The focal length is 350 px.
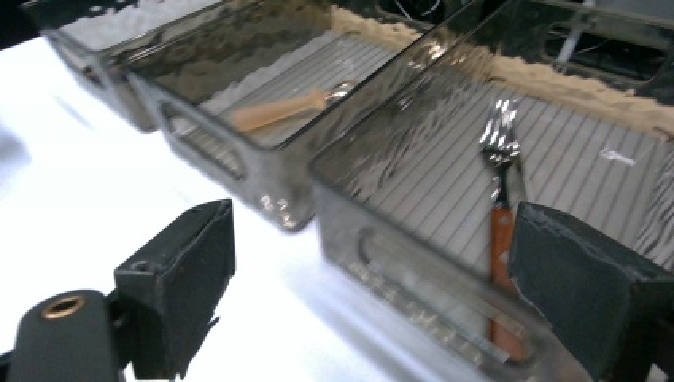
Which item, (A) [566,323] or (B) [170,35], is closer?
(A) [566,323]

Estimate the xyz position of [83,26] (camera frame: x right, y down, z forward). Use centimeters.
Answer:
(-26.3, -17.1, 35.7)

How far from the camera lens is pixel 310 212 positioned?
0.748 feet

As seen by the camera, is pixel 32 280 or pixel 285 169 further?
pixel 32 280

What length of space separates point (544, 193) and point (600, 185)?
41mm

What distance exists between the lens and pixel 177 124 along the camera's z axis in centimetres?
24.4

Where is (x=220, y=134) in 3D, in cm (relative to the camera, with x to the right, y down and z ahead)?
(-6.6, -3.2, 19.4)

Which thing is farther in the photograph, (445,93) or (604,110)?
(604,110)

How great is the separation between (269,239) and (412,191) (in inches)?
4.08

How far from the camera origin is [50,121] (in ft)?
1.071

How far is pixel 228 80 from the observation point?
31.8 centimetres

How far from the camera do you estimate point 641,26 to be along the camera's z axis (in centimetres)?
25.0

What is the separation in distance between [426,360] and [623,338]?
0.418 ft

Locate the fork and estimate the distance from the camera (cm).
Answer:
(499,198), 23.6 cm

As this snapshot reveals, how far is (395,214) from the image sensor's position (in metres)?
0.232

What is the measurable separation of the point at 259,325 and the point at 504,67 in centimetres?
30.3

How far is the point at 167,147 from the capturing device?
29.2 centimetres

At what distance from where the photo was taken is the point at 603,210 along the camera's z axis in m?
0.226
